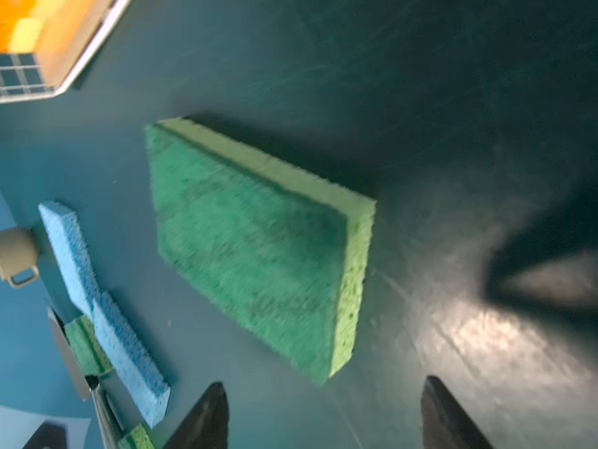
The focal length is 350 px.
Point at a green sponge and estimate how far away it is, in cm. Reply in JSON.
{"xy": [259, 245], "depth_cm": 13.3}
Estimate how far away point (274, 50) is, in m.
0.127
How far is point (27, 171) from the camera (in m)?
0.443
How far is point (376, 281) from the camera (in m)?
0.128
